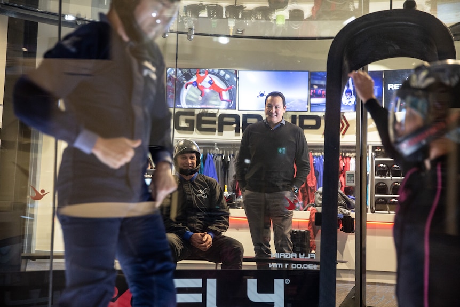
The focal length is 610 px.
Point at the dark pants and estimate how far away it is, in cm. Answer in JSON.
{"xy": [213, 254], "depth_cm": 417.9}
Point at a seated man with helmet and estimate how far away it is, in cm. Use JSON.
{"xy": [198, 214], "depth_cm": 391.4}
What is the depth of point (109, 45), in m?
3.091
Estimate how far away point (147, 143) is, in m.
3.123
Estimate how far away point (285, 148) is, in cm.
514.8
